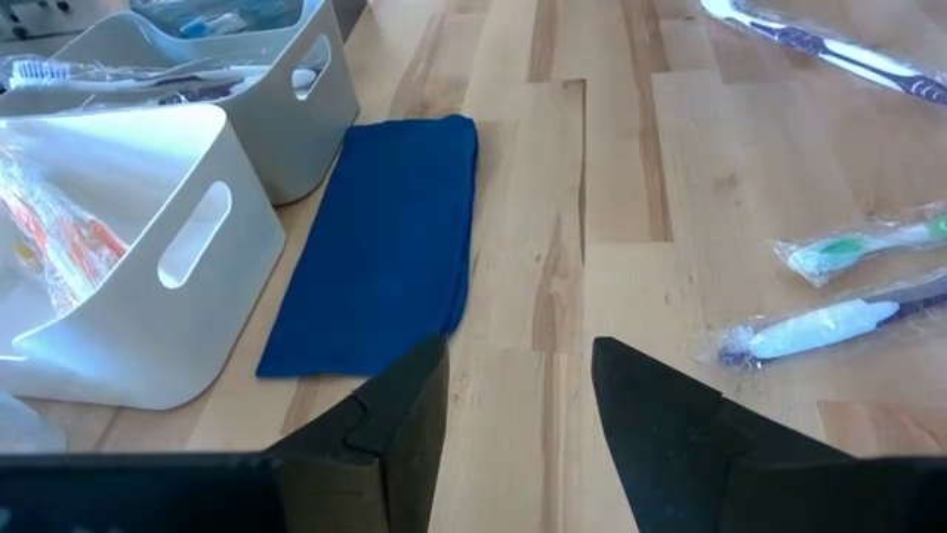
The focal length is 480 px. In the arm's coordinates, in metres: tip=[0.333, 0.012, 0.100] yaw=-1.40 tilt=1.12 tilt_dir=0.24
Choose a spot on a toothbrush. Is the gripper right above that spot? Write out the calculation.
Toothbrush: at (826, 326)
Where the gripper would land: (544, 496)
Gap right in the picture: about 0.119 m
Gap up in the picture: about 0.053 m
Picture right, in the arm's axes = (cos(yaw), sin(yaw)) = (cos(-1.40), sin(-1.40)) = (0.170, -0.985)
Picture up, in the arm's axes = (-sin(yaw), cos(yaw)) = (0.985, 0.170)
Move = gap right * picture right + gap up * picture up = 0.119 * (0.170, -0.985) + 0.053 * (0.985, 0.170) = (0.072, -0.108) m
New position = tip + move = (0.333, 0.012) + (0.072, -0.108) = (0.405, -0.096) m
Distance to move = sqrt(0.072^2 + (-0.108)^2) = 0.130 m
Lined up (within 0.02 m)? 0.130 >= 0.02, so no
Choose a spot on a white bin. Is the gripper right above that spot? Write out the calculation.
White bin: at (150, 165)
Where the gripper would land: (544, 496)
Gap right in the picture: about -0.207 m
Gap up in the picture: about 0.172 m
Picture right, in the arm's axes = (cos(yaw), sin(yaw)) = (cos(-1.40), sin(-1.40)) = (0.170, -0.985)
Picture up, in the arm's axes = (-sin(yaw), cos(yaw)) = (0.985, 0.170)
Move = gap right * picture right + gap up * picture up = -0.207 * (0.170, -0.985) + 0.172 * (0.985, 0.170) = (0.134, 0.233) m
New position = tip + move = (0.333, 0.012) + (0.134, 0.233) = (0.467, 0.245) m
Distance to move = sqrt(0.134^2 + 0.233^2) = 0.269 m
Lined up (within 0.02 m)? 0.269 >= 0.02, so no
